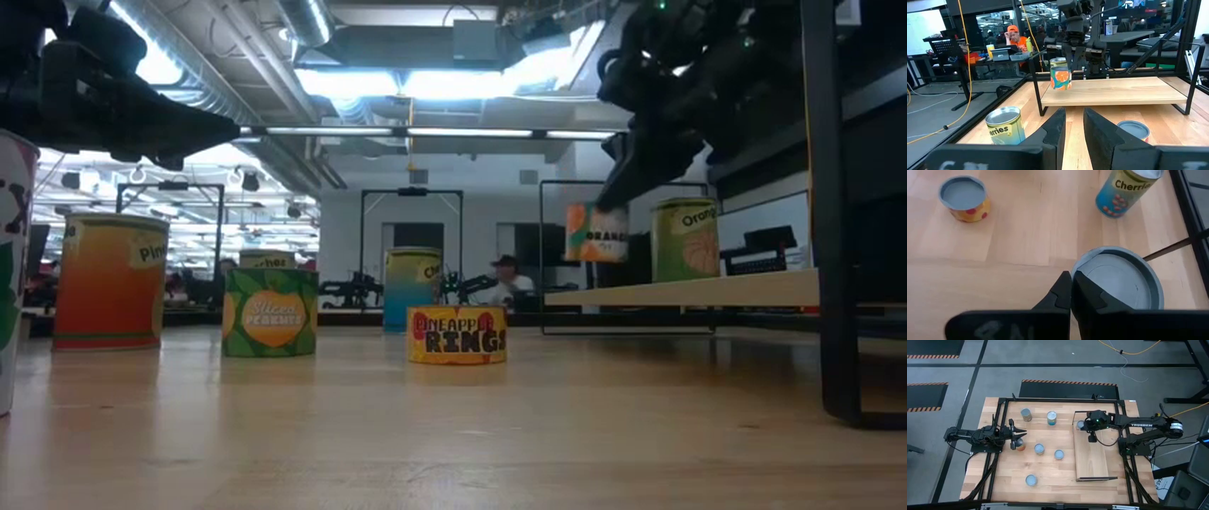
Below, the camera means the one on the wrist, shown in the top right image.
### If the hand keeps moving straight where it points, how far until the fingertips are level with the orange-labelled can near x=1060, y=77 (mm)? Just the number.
331

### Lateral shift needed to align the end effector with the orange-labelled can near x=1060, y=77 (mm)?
left 8

